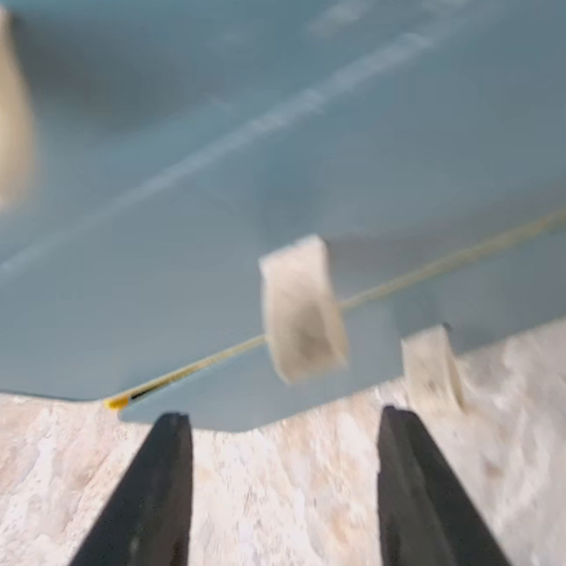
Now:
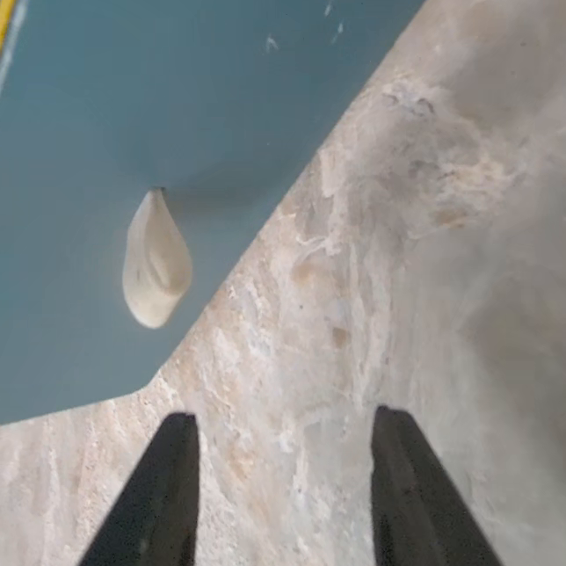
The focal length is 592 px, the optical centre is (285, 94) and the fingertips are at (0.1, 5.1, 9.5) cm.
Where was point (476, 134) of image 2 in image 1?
out of view
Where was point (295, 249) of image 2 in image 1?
[461, 389]
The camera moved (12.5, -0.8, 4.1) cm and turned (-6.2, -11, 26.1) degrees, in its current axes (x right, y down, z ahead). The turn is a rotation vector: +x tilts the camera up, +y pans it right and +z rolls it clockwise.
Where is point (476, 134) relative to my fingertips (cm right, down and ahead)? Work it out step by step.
Match in image 1: out of view, so can't triangulate
Estimated depth ≈ 11.1 cm
Right of the camera = (x - centre x) × depth / focal length = (476 - 285) × 11.1 / 592 = 3.6 cm
Down from the camera = (y - centre y) × depth / focal length = (134 - 94) × 11.1 / 592 = 0.8 cm
From the fingertips = (right, down, depth) - fingertips = (3.6, 0.8, 11.1) - (0.1, 5.1, 9.5) = (3.5, -4.3, 1.6) cm
Between the fingers? no
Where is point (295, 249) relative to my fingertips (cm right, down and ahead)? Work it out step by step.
Match in image 1: (461, 389)
Lens distortion: small
Corrected for the turn = (461, 389) rotated by (6.2, 11, -26.1) degrees = (689, 202)
Parallax in x = 689 - 295 = 394 px
Pixels from centre = 689 - 285 = 404 px
Depth = (focal length × move right - pixels from centre × move ahead) / parallax = (592 × 12.5 - 404 × 4.1) / 394 = (7400 - 1656.4) / 394 = 5743.6 / 394 = 14.6 cm
Right of the camera ≈ 0.3 cm
Down from the camera ≈ 3.6 cm
From the fingertips = (right, down, depth) - fingertips = (0.3, 3.6, 14.6) - (0.1, 5.1, 9.5) = (0.2, -1.5, 5.1) cm
Between the fingers? no
